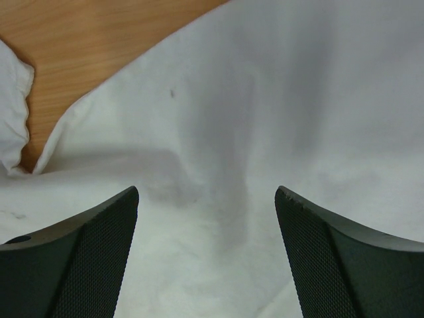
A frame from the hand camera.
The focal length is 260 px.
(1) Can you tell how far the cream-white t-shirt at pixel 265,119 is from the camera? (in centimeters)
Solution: 17 centimeters.
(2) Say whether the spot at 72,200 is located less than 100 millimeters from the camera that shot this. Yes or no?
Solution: No.
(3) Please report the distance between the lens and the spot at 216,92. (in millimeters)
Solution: 171 millimeters.
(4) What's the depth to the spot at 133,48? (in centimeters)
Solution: 17 centimeters.
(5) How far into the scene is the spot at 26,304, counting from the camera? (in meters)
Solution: 0.06 meters.
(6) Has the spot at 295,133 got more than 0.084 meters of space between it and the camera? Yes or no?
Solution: Yes.
